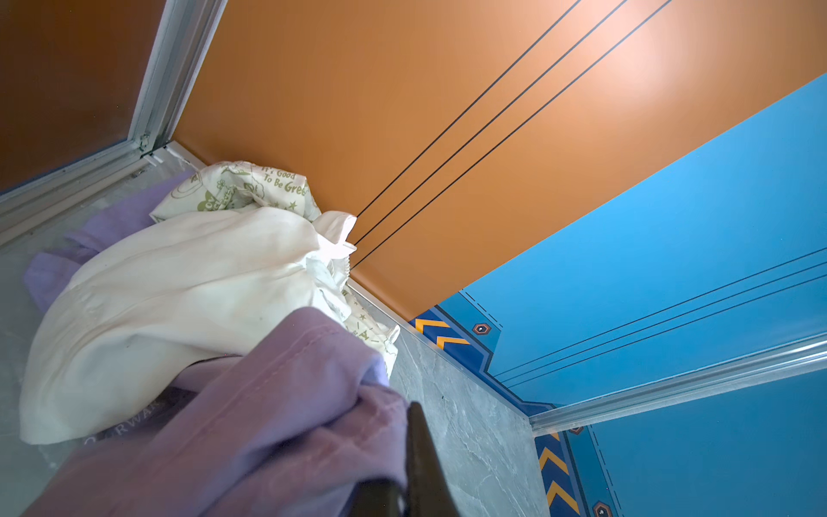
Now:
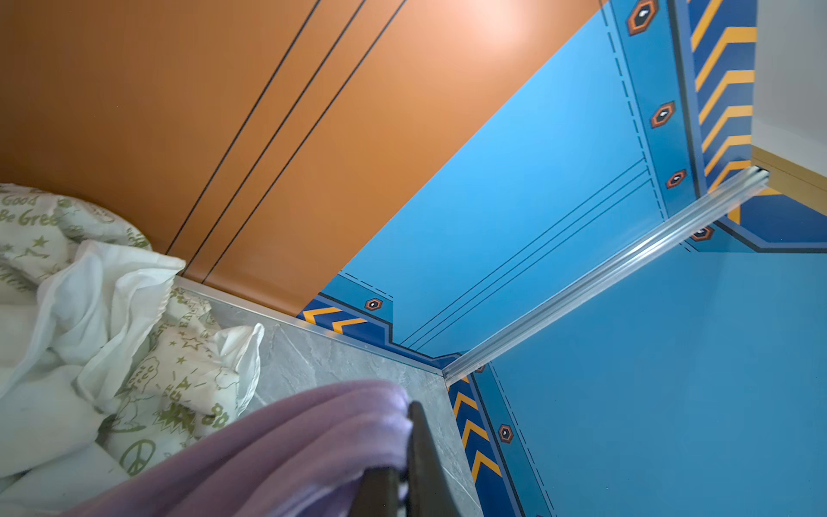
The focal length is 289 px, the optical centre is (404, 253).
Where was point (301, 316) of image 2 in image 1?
[413, 322]
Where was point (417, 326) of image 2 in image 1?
[516, 363]
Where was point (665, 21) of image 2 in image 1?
out of view
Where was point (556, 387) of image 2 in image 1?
[680, 481]
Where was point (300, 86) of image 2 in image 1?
[482, 123]
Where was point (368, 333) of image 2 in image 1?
[466, 356]
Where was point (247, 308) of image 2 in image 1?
[374, 303]
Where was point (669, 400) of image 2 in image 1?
out of view
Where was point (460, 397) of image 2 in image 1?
[547, 453]
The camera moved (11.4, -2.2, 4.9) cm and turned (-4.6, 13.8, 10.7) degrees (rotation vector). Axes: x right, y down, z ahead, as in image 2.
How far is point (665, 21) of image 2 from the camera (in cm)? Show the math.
Match in image 1: out of view, so can't triangulate
Depth ≈ 42.9 cm
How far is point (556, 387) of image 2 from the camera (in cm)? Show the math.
Match in image 1: (680, 481)
Lens distortion: small, but non-square pixels can throw off triangulation
Depth ≈ 79.6 cm
